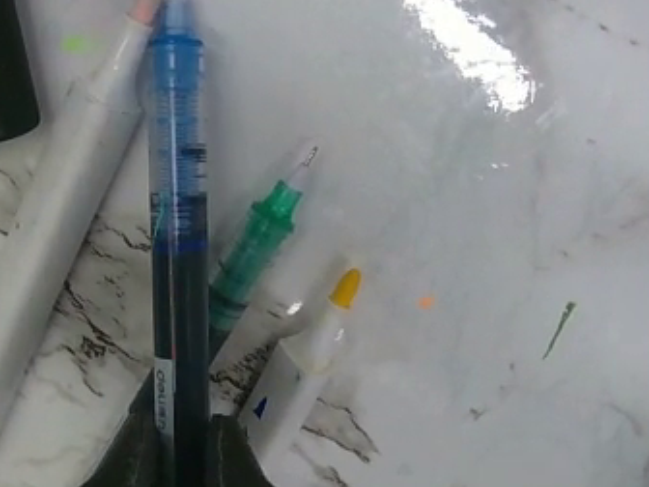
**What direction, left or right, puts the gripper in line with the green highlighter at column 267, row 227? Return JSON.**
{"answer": "right"}

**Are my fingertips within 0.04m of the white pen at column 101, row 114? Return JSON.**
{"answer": false}

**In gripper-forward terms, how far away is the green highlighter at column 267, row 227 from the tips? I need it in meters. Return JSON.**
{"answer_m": 0.022}

